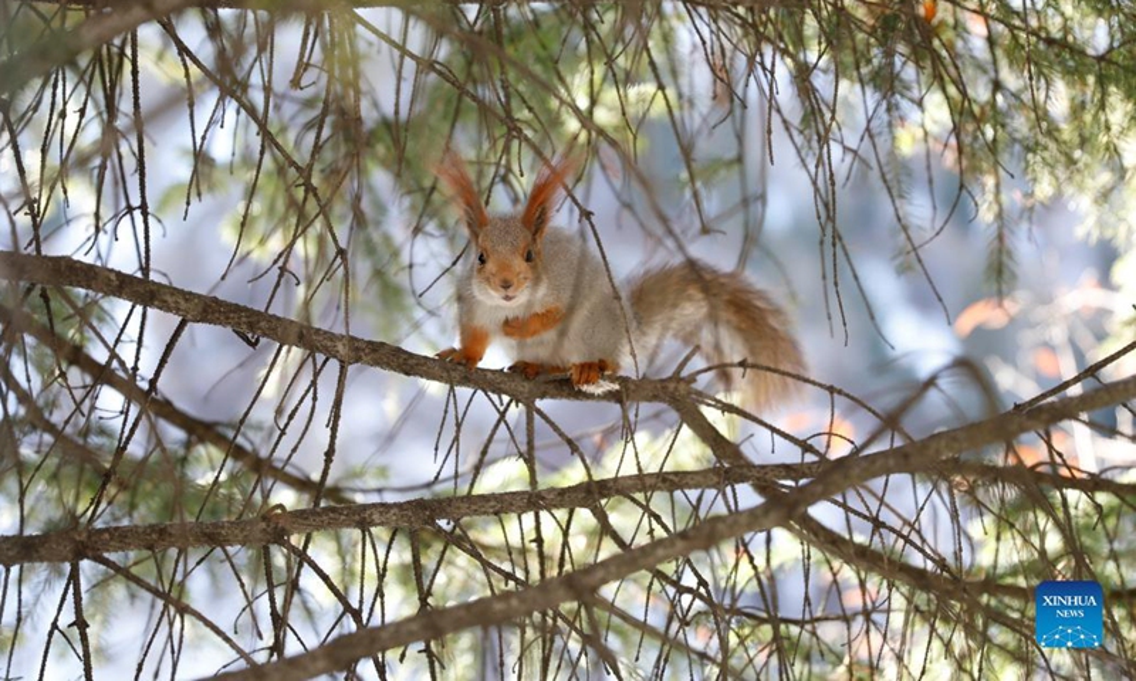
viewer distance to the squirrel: 116.6 centimetres.
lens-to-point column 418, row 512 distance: 94.6 centimetres.
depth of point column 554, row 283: 119.2 centimetres.
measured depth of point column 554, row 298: 118.9 centimetres.
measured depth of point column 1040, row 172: 113.2 centimetres.
